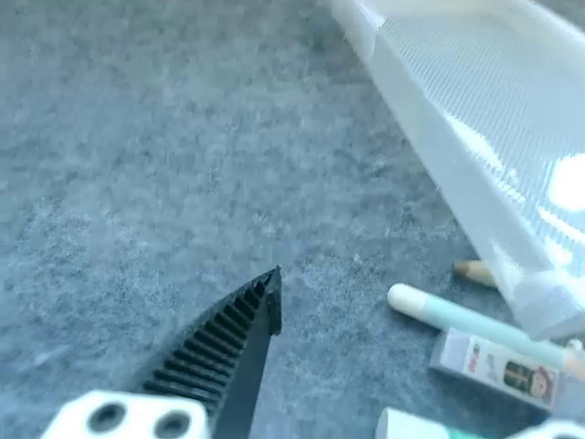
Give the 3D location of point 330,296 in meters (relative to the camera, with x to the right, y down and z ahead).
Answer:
(0.016, 0.033, 0.179)

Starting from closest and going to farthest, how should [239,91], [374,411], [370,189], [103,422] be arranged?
1. [103,422]
2. [374,411]
3. [370,189]
4. [239,91]

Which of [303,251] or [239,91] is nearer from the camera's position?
[303,251]

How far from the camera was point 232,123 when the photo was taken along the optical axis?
0.224 m

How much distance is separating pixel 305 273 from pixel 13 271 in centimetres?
12.9

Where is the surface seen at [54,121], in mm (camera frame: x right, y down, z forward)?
(-128, -53, 223)

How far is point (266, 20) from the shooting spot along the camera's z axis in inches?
10.42

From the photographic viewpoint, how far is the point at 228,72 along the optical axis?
24.2cm

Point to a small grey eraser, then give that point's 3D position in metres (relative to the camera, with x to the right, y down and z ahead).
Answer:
[494,367], at (0.075, 0.055, 0.154)

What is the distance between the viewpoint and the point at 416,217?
198mm

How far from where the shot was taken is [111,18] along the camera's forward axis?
263mm

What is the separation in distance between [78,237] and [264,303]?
12.3cm

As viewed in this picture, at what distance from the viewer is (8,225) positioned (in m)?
0.193

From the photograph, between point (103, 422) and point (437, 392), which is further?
point (437, 392)

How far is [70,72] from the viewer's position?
240 millimetres

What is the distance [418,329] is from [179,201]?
0.124 meters

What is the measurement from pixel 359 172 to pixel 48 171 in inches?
6.15

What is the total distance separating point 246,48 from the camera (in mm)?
252

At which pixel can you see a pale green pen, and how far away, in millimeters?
(457, 315), 168 millimeters
